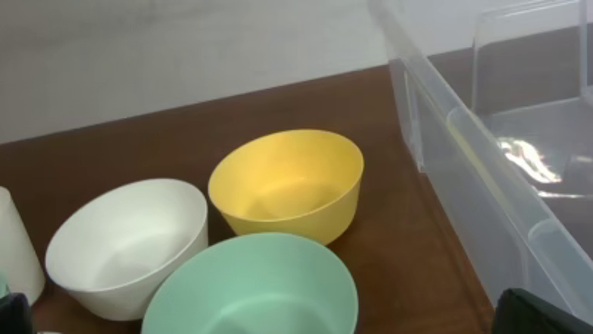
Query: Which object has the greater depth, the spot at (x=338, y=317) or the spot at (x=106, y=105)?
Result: the spot at (x=106, y=105)
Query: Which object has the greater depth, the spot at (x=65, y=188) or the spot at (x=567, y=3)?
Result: the spot at (x=65, y=188)
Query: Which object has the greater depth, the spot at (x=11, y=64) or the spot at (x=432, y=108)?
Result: the spot at (x=11, y=64)
